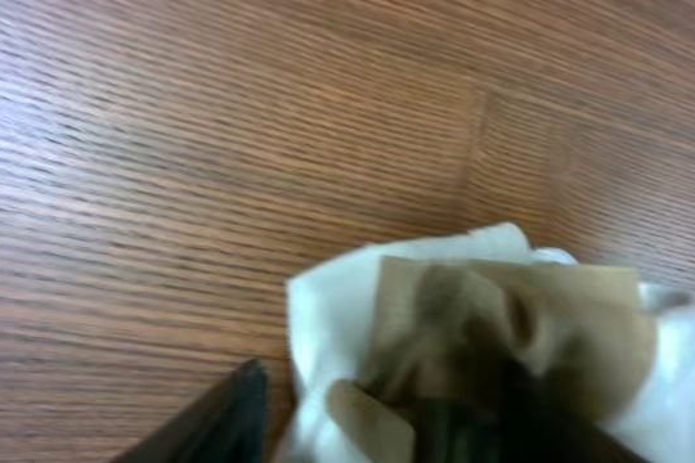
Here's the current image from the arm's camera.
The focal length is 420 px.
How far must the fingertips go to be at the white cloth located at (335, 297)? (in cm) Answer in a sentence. The Euclidean distance from the gripper fingertips to the white cloth is 3.1 cm.
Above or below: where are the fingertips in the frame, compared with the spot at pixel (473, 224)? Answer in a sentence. The fingertips appear below the spot at pixel (473, 224) in the frame.
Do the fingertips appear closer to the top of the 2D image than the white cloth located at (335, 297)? No.
